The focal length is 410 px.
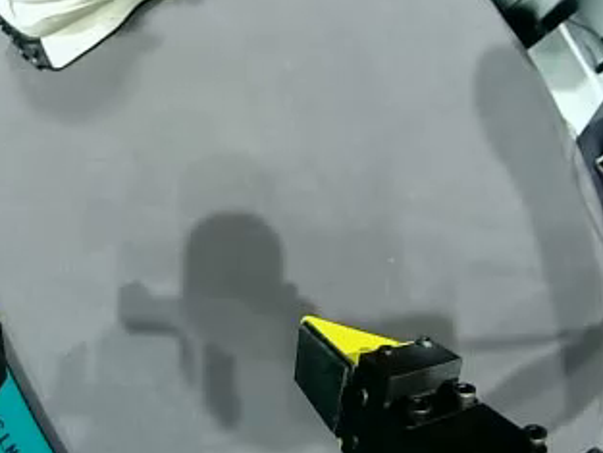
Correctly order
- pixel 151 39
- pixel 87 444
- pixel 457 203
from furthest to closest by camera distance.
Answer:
pixel 457 203 > pixel 151 39 > pixel 87 444

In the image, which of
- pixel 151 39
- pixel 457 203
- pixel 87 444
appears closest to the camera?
pixel 87 444

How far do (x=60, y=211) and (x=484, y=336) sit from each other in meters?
0.38

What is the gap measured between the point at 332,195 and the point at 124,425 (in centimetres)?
23.8

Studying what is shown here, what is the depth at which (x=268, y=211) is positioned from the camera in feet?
1.01

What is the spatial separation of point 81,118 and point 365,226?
24.3 centimetres

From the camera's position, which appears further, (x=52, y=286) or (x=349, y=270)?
(x=349, y=270)

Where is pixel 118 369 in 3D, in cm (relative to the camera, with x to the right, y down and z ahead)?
(-12.7, 10.9, 26.7)

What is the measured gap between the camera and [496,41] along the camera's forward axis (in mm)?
402

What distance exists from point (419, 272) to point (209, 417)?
20.1cm

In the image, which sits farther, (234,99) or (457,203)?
(457,203)

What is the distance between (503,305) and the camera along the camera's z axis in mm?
359

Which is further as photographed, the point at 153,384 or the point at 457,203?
the point at 457,203

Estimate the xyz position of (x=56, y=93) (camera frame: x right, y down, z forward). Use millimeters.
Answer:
(-195, -108, 275)

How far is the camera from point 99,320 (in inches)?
10.50

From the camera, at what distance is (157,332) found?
277 millimetres

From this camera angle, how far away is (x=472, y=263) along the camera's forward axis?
353 mm

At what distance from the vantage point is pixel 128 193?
28.3 centimetres

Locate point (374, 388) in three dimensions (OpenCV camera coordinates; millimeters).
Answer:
(18, 34, 82)

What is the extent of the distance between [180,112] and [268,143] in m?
0.07

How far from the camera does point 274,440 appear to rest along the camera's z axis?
0.29 meters

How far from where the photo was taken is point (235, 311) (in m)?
0.29
